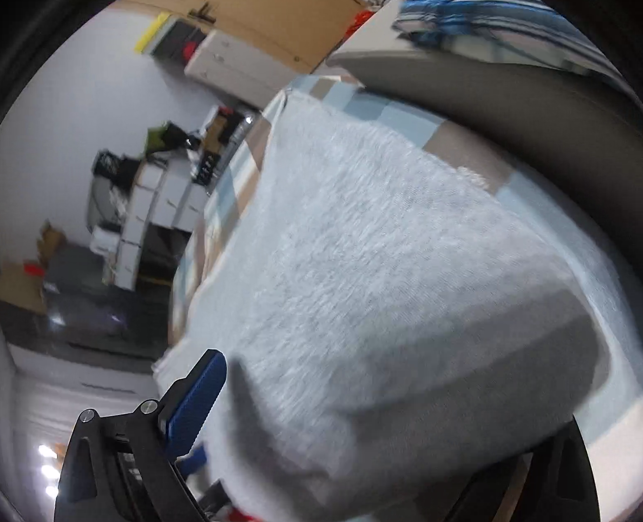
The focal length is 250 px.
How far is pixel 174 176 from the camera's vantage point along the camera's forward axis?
113.4 centimetres

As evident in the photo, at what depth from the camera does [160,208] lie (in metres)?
1.19

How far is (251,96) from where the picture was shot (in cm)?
100.3

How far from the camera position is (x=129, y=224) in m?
1.15

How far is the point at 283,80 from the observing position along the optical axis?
39.34 inches

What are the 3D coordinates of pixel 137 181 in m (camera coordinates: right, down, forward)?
(-0.985, -0.446, 1.058)

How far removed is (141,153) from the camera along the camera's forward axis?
125.1cm

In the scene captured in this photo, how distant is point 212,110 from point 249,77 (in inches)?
20.12

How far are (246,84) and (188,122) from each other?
0.60 meters

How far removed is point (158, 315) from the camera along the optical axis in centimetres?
163.7

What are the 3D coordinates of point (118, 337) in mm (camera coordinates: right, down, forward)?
(-1759, 615, 1602)

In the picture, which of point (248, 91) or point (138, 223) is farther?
point (138, 223)

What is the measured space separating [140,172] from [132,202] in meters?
0.17

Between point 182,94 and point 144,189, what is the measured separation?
0.65 m

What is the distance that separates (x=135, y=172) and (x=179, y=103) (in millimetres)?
521

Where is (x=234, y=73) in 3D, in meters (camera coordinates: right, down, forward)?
(-0.403, -0.874, 0.889)

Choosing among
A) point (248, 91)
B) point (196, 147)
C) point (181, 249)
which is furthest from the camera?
point (181, 249)

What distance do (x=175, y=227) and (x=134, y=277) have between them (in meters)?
0.47

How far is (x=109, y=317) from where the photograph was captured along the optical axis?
143.0cm

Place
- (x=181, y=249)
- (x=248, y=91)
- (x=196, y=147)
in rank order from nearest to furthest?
(x=248, y=91) → (x=196, y=147) → (x=181, y=249)

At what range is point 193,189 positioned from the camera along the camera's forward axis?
1222 millimetres

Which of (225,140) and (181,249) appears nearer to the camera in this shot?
(225,140)
